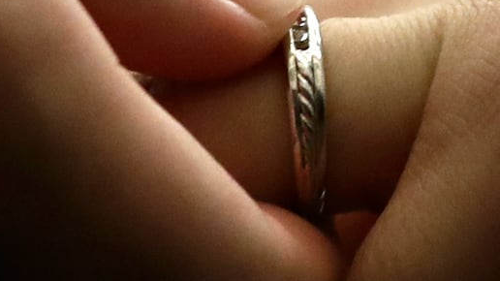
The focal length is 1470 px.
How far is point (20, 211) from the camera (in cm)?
13.8
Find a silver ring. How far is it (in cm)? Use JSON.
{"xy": [306, 109], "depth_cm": 16.4}
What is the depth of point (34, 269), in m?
0.141
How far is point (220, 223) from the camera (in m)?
0.146
